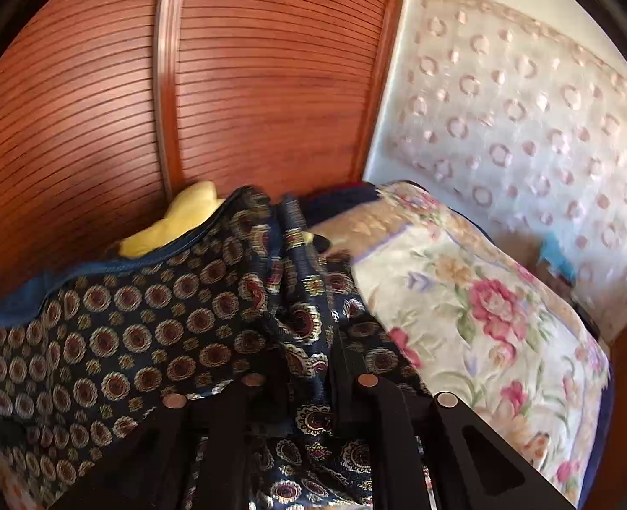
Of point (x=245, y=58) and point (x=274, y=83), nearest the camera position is point (x=245, y=58).
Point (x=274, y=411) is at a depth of 0.067 m.
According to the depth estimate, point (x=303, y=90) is 0.671 m from the camera.
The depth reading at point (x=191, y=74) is 0.425 m.
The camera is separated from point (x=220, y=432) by 0.050 m.
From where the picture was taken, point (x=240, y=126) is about 0.613 m away.
